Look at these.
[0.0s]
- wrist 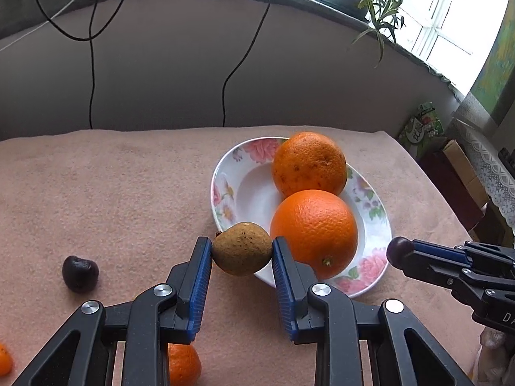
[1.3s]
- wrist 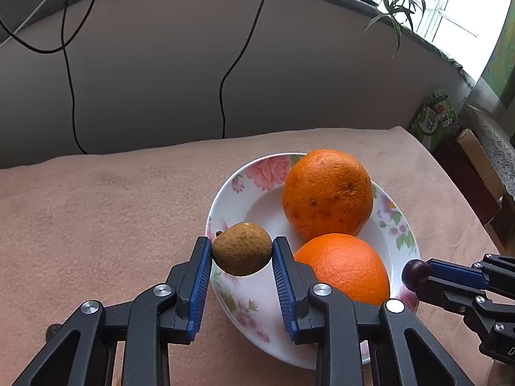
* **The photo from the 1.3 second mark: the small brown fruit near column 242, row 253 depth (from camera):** 11 cm
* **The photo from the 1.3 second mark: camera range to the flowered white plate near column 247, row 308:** 13 cm
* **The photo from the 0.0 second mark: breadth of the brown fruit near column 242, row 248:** 3 cm
